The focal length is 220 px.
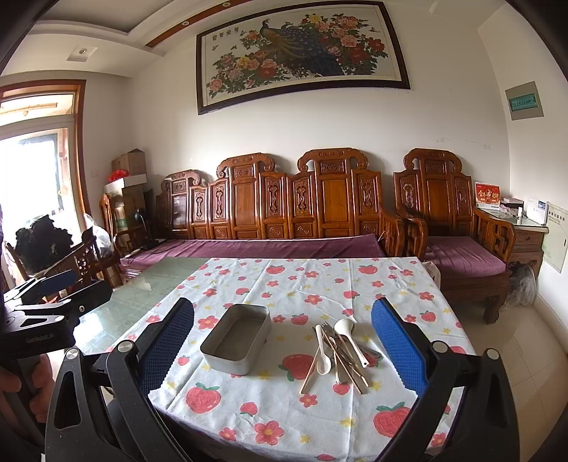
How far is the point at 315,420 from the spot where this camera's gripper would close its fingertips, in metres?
0.342

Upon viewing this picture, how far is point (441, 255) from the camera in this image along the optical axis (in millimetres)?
982

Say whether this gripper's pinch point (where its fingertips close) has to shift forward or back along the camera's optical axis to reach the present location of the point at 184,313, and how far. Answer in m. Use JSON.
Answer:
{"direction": "back", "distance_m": 0.026}

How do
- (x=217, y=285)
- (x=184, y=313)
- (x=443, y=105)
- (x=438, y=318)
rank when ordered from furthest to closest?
(x=443, y=105) > (x=217, y=285) > (x=438, y=318) > (x=184, y=313)

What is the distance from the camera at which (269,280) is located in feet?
2.736

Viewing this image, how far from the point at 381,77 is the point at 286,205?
1.296 meters

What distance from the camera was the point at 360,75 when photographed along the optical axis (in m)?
1.241

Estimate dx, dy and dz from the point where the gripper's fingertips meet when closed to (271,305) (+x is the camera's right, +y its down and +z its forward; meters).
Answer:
(-0.039, 0.173, 0.550)

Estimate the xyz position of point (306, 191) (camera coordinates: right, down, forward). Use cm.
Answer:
(17.9, -35.6, 158.9)

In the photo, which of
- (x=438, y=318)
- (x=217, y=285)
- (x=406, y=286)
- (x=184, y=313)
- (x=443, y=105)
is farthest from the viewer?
(x=443, y=105)

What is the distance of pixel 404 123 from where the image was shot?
1296 mm

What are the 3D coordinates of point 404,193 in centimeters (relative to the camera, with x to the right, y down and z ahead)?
(88.2, -33.9, 139.1)

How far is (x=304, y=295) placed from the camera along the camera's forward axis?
71.3 centimetres

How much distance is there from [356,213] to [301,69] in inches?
48.08

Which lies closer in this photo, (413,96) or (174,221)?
(413,96)

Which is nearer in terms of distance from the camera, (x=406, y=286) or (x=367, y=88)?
(x=406, y=286)

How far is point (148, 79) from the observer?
165.2cm

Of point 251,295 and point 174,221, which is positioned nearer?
point 251,295

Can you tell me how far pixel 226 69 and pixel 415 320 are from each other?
2.163m

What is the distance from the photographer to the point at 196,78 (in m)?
1.543

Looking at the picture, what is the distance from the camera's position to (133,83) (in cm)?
170.8

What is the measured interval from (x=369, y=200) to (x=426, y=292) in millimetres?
984

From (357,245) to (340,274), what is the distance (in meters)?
0.585

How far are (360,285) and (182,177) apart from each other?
1.842m

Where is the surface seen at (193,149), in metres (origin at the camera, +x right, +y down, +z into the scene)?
(-0.834, -0.849, 1.804)

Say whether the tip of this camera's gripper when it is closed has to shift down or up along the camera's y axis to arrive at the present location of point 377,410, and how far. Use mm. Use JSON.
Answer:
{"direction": "down", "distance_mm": 284}

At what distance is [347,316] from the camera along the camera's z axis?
58.3 centimetres
